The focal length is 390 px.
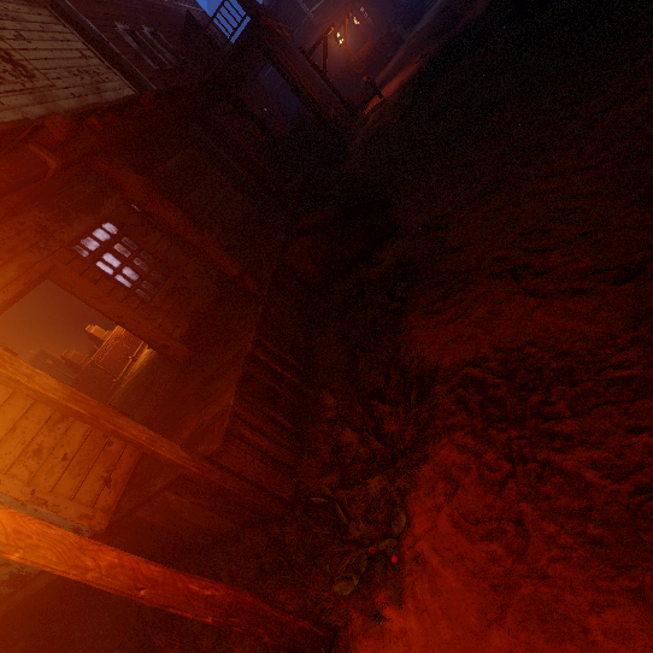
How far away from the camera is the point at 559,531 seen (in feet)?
6.35

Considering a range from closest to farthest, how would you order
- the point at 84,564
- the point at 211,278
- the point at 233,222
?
1. the point at 84,564
2. the point at 211,278
3. the point at 233,222

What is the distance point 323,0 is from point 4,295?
3142 cm

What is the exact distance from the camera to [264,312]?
522 cm

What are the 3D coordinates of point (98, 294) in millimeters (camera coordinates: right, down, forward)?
(-3271, -447, 5679)

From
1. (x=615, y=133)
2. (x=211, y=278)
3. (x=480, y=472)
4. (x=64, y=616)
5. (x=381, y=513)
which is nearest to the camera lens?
(x=480, y=472)

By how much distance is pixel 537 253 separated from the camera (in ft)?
11.1

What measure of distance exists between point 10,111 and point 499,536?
29.8ft

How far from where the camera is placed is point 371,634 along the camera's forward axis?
2.30m

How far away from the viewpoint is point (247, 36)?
1347cm

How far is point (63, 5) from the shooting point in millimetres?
10832

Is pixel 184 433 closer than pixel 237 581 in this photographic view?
No

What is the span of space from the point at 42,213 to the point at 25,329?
921 centimetres

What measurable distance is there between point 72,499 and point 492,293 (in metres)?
4.69

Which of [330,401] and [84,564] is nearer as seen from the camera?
[84,564]

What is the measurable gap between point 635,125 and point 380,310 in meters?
2.98

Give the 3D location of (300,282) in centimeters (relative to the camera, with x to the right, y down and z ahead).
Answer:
(-43, -74, 664)

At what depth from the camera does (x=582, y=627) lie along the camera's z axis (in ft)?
5.40

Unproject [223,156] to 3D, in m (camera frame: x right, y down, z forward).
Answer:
(-3.29, -5.46, 12.79)

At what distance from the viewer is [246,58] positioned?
53.1 feet

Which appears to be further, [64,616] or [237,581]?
[64,616]

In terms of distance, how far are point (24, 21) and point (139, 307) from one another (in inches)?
290

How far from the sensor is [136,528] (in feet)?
13.0
